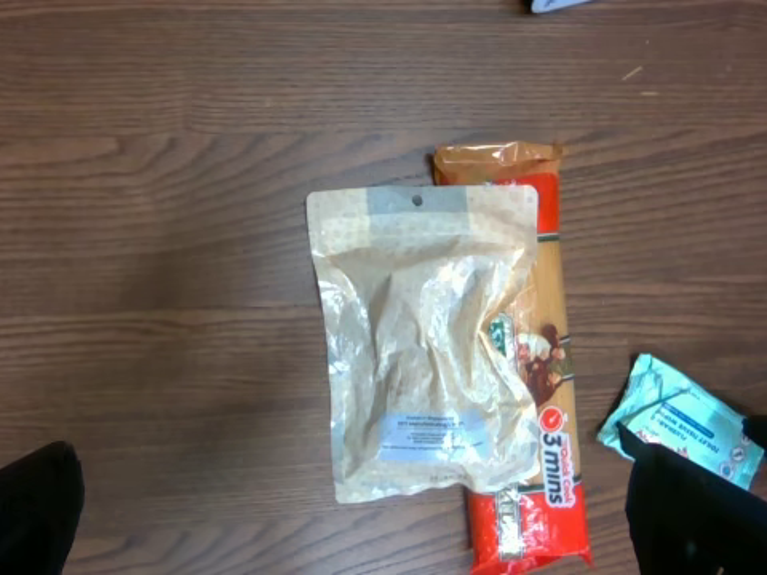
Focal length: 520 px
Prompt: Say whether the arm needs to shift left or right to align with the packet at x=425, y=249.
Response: Right

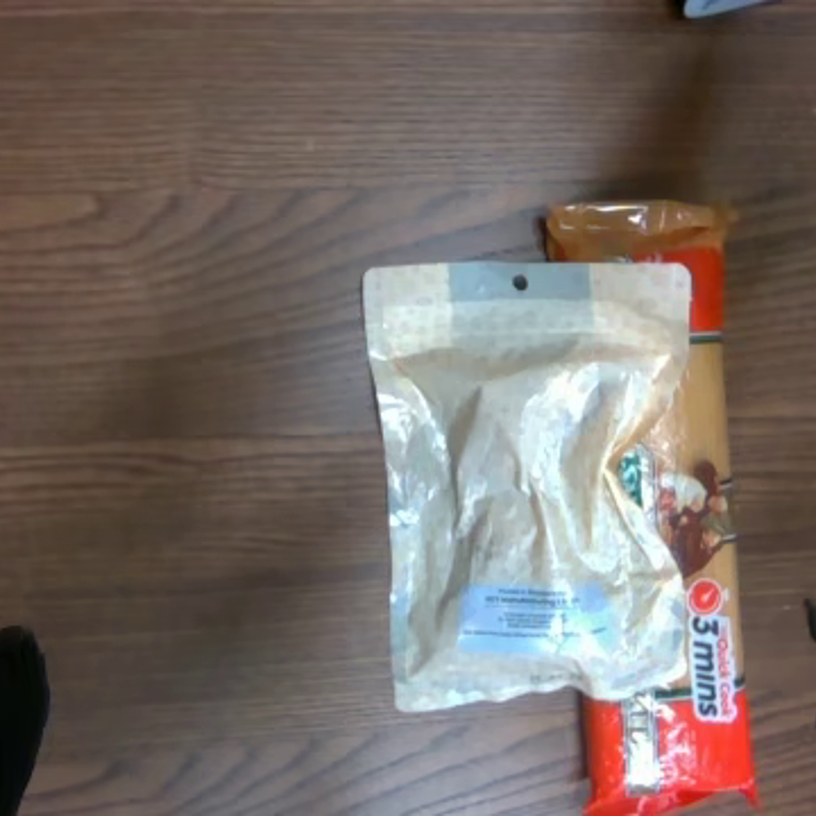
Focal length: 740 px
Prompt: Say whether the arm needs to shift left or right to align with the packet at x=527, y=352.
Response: Right

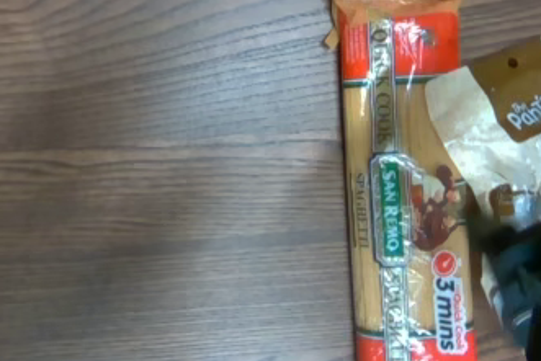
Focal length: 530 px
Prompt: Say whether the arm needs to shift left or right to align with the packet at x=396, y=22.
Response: Right

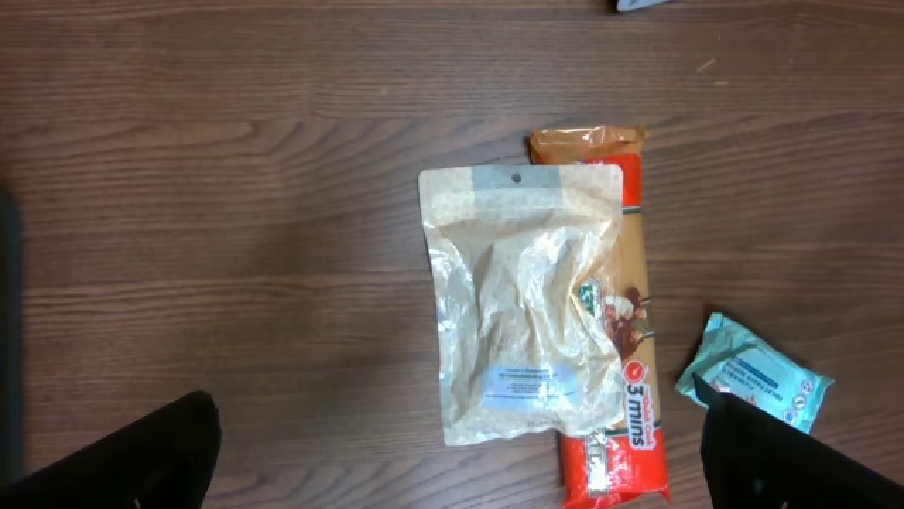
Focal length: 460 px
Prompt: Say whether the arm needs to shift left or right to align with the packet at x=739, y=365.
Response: Right

